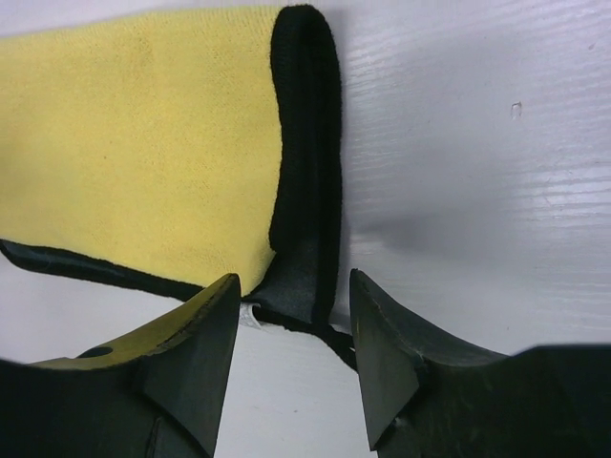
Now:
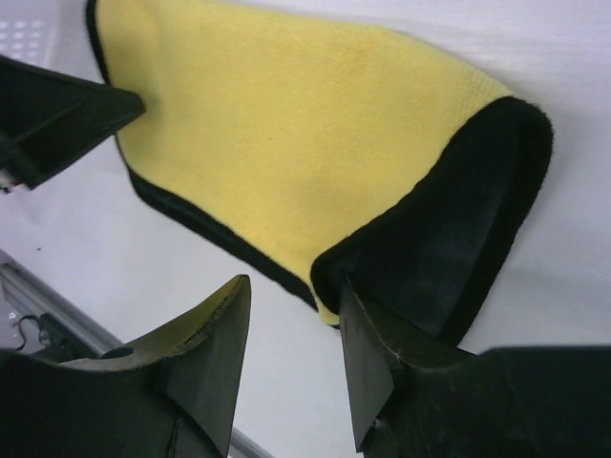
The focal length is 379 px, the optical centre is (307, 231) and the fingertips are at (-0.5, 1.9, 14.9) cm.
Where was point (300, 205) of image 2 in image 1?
[157, 210]
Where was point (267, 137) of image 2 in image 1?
[103, 156]
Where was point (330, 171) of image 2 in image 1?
[167, 165]
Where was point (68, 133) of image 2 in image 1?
out of view
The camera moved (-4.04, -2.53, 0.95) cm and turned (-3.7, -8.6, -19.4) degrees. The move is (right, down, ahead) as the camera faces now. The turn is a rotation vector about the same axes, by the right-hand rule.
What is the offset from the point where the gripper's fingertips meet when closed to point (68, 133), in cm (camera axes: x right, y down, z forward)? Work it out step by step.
Match in image 1: out of view, so can't triangulate
Depth ≈ 21.1 cm
Right of the camera ≈ -13.5 cm
Down from the camera ≈ -5.6 cm
Offset = (right, down, depth) - fingertips = (-13.5, -5.6, 21.1) - (-0.5, 1.9, 14.9) = (-13.0, -7.5, 6.2) cm
Between the fingers? no
